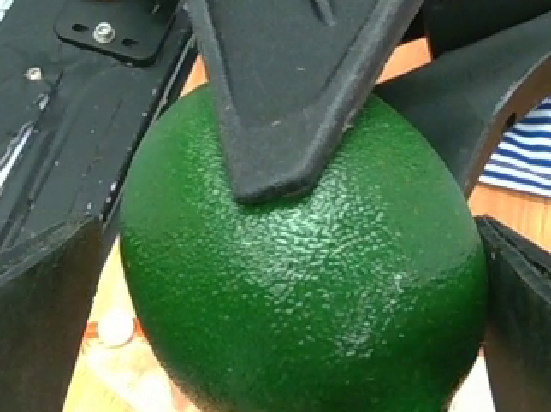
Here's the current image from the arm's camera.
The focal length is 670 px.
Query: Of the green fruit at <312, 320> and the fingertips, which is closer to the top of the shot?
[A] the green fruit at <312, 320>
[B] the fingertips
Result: [B]
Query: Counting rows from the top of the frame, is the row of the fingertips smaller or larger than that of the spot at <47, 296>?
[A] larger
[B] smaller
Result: [B]
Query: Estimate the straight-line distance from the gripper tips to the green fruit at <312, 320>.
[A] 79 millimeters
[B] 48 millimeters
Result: [B]
